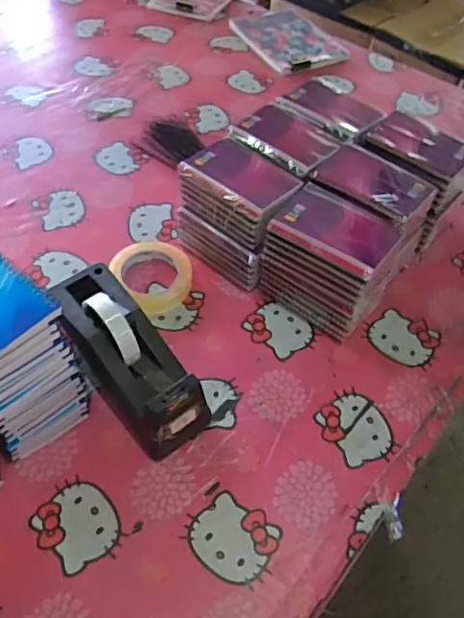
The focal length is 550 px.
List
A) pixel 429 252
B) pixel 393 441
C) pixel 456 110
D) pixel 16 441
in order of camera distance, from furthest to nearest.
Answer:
pixel 456 110, pixel 429 252, pixel 393 441, pixel 16 441

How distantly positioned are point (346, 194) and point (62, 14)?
87.1 centimetres

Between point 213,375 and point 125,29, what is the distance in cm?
83.5

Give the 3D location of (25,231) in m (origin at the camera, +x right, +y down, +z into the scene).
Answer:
(-0.288, -0.107, 0.755)

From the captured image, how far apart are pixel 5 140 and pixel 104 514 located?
2.138 ft

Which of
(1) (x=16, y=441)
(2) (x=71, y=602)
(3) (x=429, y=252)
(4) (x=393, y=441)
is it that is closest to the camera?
(2) (x=71, y=602)

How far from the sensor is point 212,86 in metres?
1.018

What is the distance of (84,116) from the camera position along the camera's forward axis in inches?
37.22

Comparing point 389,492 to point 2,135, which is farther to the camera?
point 2,135

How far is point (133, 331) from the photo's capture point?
543 millimetres

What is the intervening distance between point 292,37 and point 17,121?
21.99 inches

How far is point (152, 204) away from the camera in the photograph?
80.9cm

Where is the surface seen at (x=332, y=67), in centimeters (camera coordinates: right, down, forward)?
(18.9, -45.7, 105.6)

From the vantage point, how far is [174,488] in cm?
54.9

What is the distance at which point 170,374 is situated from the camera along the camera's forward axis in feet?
1.830

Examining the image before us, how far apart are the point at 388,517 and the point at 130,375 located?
0.292 meters

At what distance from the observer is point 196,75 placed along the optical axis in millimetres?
1036

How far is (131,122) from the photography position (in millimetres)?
928

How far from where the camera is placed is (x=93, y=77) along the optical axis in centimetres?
101.1

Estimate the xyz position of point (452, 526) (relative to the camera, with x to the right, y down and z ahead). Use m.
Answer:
(0.571, 0.562, 1.417)

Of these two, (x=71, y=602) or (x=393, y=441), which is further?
(x=393, y=441)

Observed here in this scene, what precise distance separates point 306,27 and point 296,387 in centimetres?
83.9

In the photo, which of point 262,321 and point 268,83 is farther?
point 268,83
